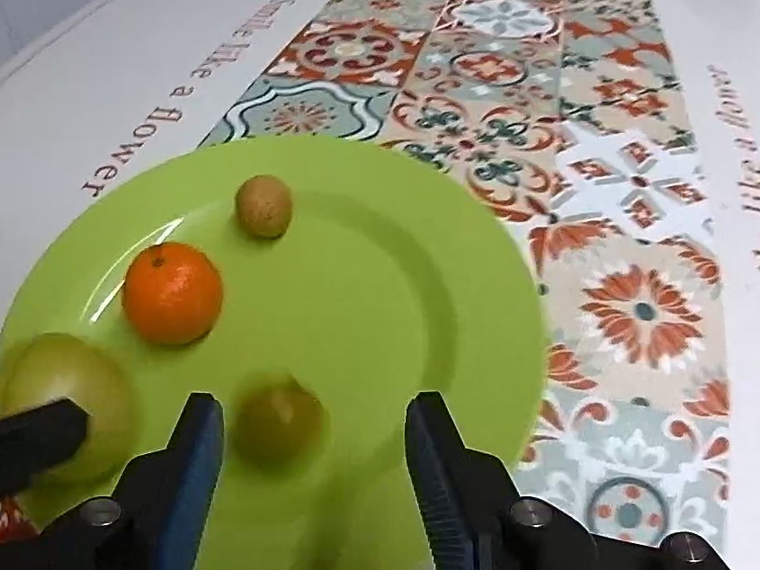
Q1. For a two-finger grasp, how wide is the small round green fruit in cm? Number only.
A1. 3.0

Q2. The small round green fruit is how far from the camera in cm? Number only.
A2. 16.9

